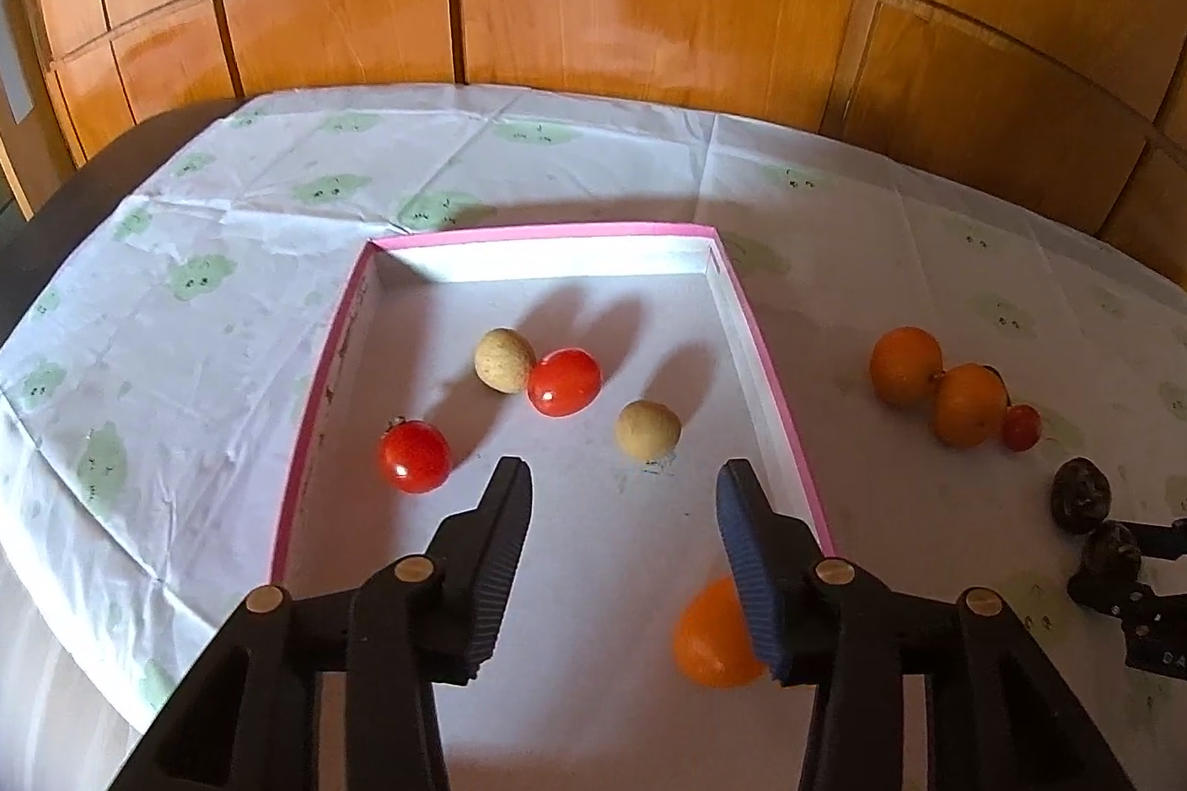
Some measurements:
| the small yellow fruit @ (506, 356) range from camera | 208 mm |
| width across the small yellow fruit @ (506, 356) | 25 mm |
| the orange @ (711, 645) camera distance | 131 mm |
